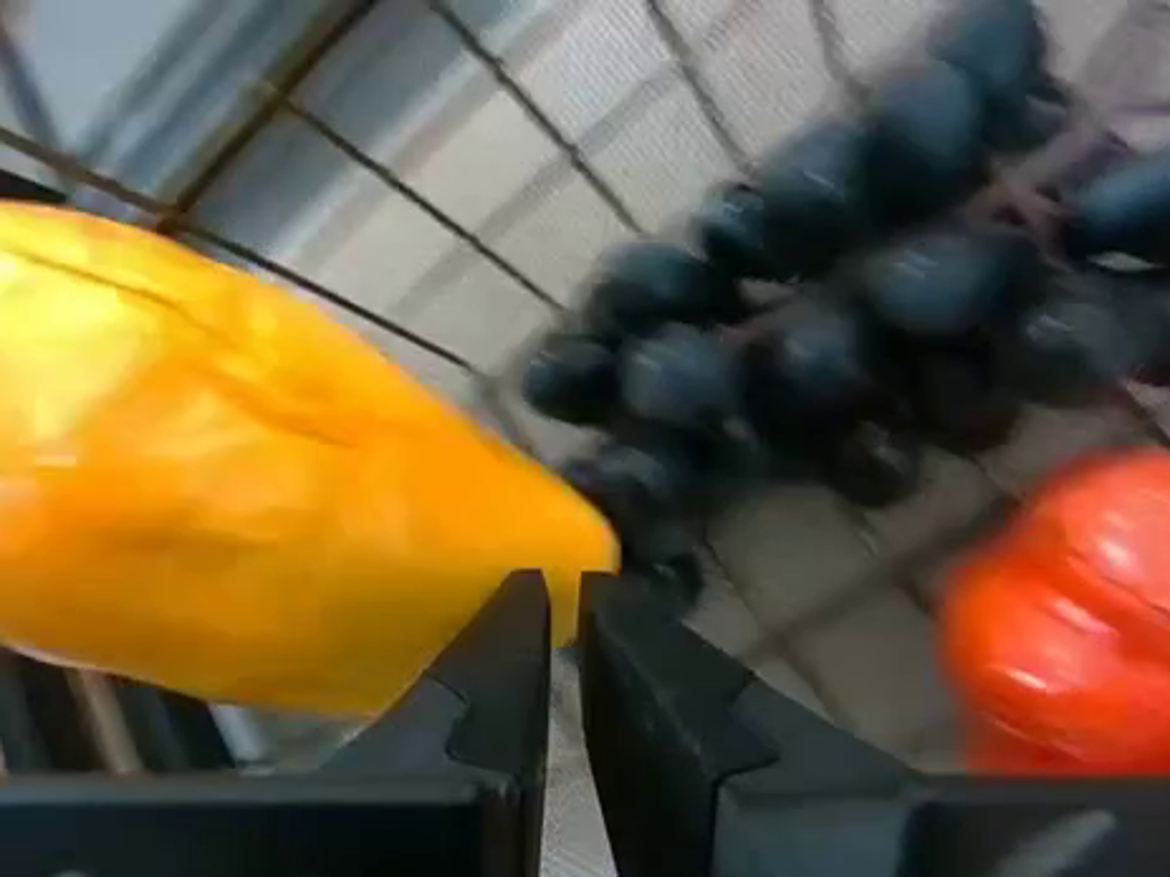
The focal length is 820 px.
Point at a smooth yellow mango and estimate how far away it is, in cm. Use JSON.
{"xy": [130, 456], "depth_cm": 8.9}
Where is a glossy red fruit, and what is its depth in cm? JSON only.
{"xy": [1125, 620], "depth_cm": 10.5}
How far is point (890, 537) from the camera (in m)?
0.164
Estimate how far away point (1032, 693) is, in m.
0.110
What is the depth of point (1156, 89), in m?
0.155
